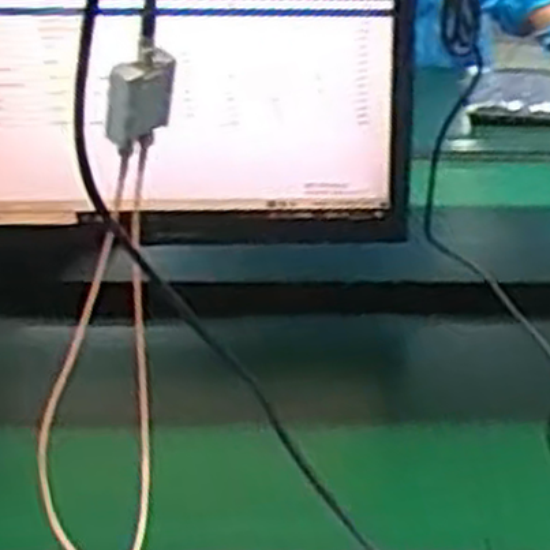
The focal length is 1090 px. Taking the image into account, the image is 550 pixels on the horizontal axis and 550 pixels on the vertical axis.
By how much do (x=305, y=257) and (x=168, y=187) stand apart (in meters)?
0.121

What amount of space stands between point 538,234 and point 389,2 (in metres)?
0.386

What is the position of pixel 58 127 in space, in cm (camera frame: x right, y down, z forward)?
(-15.3, -10.5, 80.7)

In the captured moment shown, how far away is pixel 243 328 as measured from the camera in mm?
864

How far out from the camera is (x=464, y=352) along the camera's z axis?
0.853 metres

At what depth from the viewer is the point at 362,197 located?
2.734 ft

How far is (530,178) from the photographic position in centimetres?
111.1

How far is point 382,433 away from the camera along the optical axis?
70.5 centimetres

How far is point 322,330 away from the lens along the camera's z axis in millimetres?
867

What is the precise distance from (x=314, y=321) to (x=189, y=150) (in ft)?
0.546

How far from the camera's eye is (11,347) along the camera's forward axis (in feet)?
2.800

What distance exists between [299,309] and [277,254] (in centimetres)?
4.7

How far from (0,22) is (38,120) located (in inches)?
2.94

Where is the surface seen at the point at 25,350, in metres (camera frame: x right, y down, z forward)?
(-0.186, 0.057, 0.852)

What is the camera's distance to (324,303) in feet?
2.886

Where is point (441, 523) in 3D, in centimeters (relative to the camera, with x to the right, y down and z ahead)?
(10.3, 15.4, 66.7)

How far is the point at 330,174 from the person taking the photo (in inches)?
32.42
